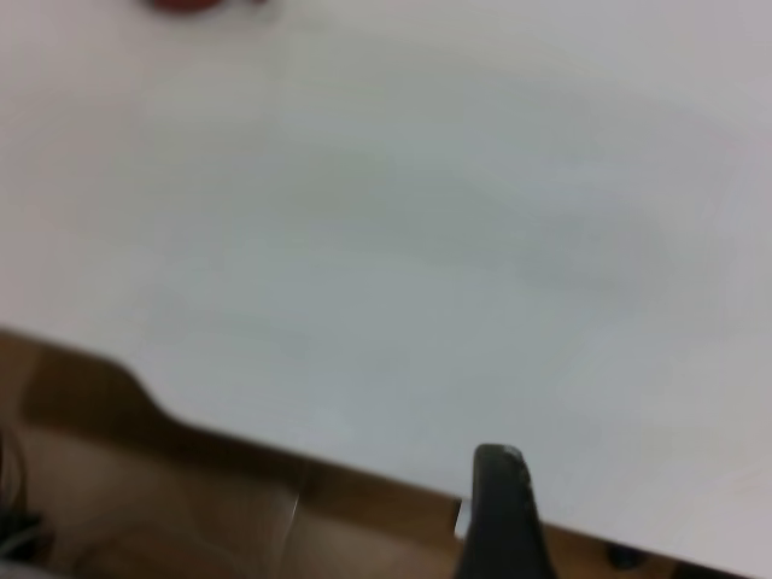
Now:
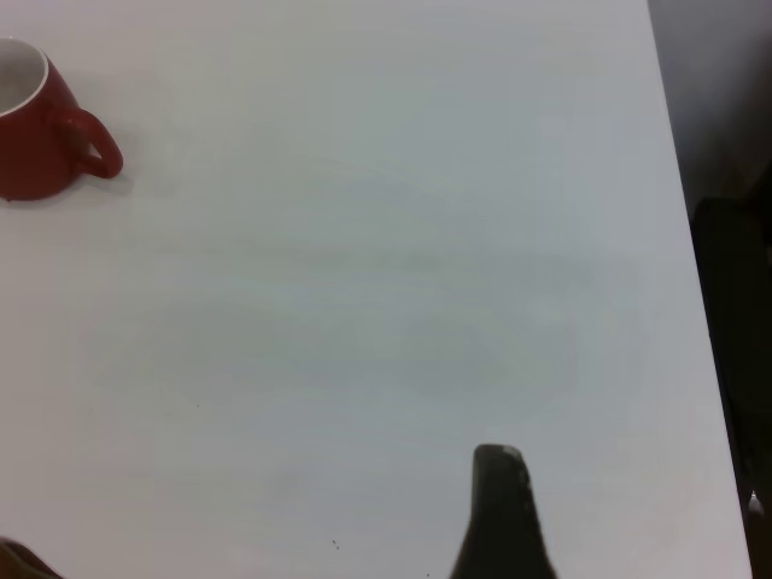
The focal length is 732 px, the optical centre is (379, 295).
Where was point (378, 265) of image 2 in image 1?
[517, 155]
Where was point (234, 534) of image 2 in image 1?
[329, 401]
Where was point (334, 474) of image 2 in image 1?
[434, 364]
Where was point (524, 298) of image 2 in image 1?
[670, 218]
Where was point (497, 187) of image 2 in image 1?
[669, 86]
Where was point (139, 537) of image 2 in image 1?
[240, 385]
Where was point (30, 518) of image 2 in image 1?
[143, 346]
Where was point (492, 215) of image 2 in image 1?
[656, 118]
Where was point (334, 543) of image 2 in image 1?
[423, 430]
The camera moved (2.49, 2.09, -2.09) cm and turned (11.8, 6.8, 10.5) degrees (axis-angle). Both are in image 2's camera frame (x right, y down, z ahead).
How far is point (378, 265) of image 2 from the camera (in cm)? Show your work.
In image 1: (517, 155)
Lens distortion: small
Without the rotation = (517, 155) rotated by (-11.8, -6.8, -10.5) degrees = (414, 293)
Parallax in x = 414 - 378 = 36 px
Pixels from centre = 414 - 379 = 35 px
Depth = (focal length * move right - pixels from centre * move ahead) / parallax = (732 * 2.49 - 35 * (-2.09)) / 36 = (1822.68 - (-73.15)) / 36 = 1895.83 / 36 = 52.7 cm
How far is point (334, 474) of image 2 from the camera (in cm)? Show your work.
In image 1: (434, 364)
Lens distortion: small
Without the rotation = (434, 364) rotated by (-11.8, -6.8, -10.5) degrees = (374, 517)
Parallax in y = 517 - 474 = 43 px
Pixels from centre = 517 - 295 = 222 px
Depth = (focal length * move down - pixels from centre * move ahead) / parallax = (732 * 2.09 - 222 * (-2.09)) / 43 = (1529.88 - (-463.98)) / 43 = 1993.86 / 43 = 46.4 cm
